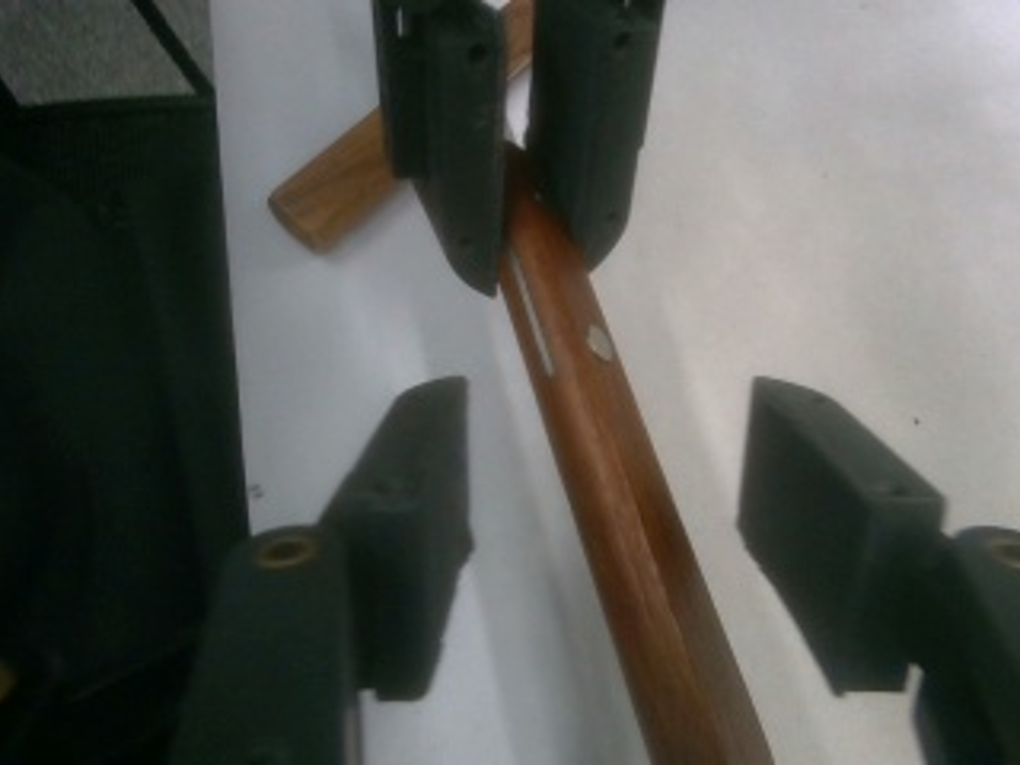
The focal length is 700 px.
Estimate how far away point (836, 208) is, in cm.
16.7
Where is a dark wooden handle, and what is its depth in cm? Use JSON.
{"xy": [686, 693], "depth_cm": 8.1}
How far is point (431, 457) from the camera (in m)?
0.077
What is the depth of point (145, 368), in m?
0.186
